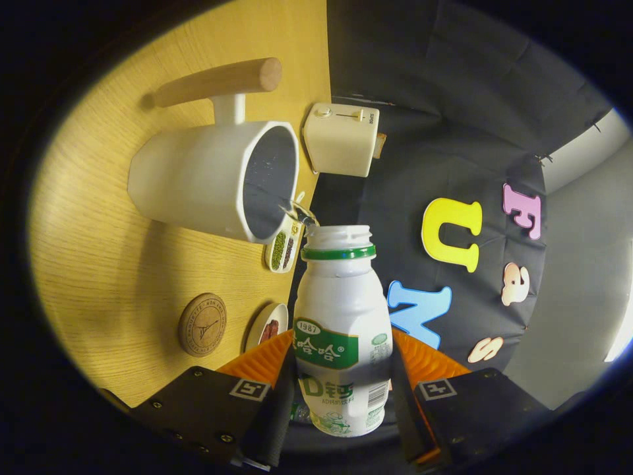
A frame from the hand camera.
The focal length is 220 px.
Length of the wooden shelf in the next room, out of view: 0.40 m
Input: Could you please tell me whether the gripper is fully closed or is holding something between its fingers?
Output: The gripper is not fully closed, as its fingers are partly open around a bottle.
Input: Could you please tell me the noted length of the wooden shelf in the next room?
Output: The wooden shelf in the next room is noted as 0.40 m long.
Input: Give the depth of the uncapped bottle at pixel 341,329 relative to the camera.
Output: 8.9 centimetres
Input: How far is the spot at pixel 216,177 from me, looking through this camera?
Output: 8.8 centimetres
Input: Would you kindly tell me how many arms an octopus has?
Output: An octopus has eight arms.
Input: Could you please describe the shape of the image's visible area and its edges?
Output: Round fisheye view with dark edges
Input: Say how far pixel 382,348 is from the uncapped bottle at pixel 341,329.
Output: 2.9 centimetres
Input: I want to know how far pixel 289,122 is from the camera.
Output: 35.4 centimetres
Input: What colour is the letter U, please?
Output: Yellow
